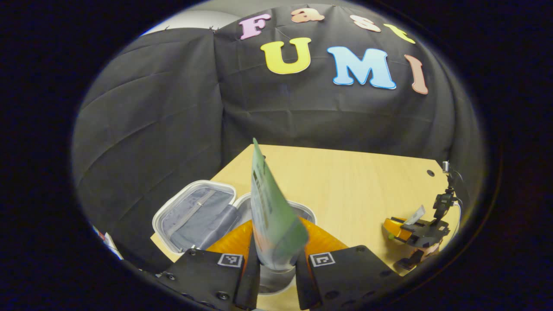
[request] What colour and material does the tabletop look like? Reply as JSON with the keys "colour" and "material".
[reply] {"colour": "light tan", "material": "wood"}
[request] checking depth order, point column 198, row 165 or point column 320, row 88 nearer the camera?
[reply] point column 320, row 88
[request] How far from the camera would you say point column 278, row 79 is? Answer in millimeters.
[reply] 847 millimeters
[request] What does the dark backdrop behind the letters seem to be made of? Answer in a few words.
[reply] Black fabric
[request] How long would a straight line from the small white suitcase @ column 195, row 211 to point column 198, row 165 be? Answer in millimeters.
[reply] 821 millimeters
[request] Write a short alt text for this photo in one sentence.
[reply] A gripper holds a green and white item near an open case, with colourful letters on the backdrop.
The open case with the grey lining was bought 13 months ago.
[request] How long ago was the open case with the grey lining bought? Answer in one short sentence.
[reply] It was bought 13 months ago.
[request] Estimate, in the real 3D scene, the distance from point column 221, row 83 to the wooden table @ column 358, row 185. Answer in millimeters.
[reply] 1425 millimeters
